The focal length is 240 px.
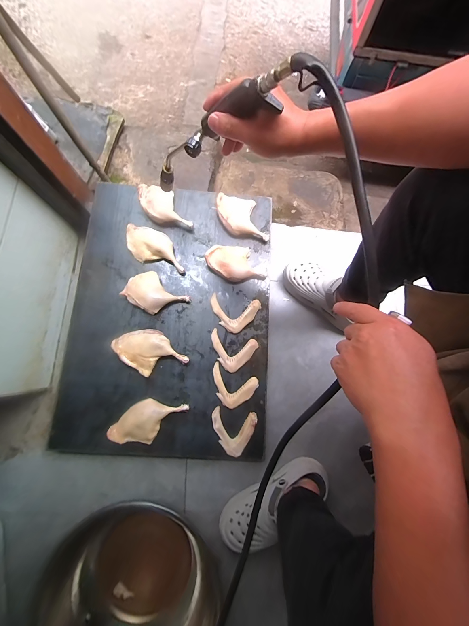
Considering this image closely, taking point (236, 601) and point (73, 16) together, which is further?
point (73, 16)

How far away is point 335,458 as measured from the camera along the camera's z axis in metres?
0.636

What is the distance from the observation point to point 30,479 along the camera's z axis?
568 mm

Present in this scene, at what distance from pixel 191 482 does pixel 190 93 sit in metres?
1.944

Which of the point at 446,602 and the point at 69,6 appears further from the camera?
the point at 69,6

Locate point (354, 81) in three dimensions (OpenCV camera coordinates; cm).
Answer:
(46.2, -89.3, 93.2)

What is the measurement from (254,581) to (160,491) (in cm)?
30.0

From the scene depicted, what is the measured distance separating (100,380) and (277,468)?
0.500 meters

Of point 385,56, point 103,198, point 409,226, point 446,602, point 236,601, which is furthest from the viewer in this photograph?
point 385,56

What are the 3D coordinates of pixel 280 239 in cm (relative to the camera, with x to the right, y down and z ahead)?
(14.2, -22.6, 74.2)

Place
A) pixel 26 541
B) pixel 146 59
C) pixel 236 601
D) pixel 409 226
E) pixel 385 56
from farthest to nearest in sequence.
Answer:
pixel 146 59 > pixel 385 56 > pixel 236 601 > pixel 26 541 > pixel 409 226

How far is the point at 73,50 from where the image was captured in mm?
1538

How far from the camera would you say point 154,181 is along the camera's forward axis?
0.832m

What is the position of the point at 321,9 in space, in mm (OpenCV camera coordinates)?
(616, -2153, 1716)

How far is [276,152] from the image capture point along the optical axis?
1.019ft

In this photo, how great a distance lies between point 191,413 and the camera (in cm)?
56.6

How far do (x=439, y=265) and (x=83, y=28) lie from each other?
2551 millimetres

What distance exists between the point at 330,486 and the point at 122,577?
0.518 m

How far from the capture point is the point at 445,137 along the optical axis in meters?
0.242

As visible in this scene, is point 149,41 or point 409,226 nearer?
point 409,226

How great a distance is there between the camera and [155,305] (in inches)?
23.59

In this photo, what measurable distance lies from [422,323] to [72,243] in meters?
0.849

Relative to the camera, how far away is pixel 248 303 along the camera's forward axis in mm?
632
